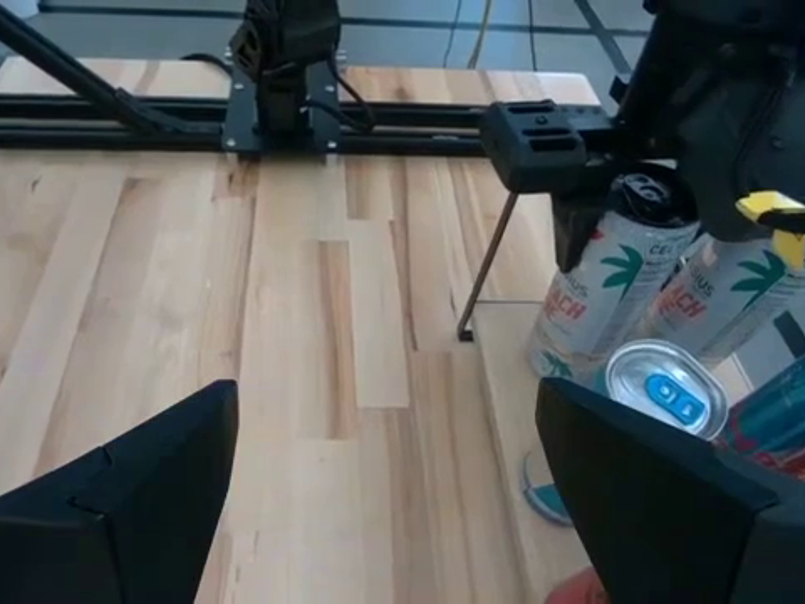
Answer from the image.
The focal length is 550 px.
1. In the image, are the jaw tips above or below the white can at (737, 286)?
below
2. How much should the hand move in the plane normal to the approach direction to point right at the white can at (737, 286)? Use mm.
214 right; 41 down
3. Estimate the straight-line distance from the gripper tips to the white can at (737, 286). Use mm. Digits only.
292
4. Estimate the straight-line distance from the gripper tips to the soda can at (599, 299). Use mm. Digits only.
250
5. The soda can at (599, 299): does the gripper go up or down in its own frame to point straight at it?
down
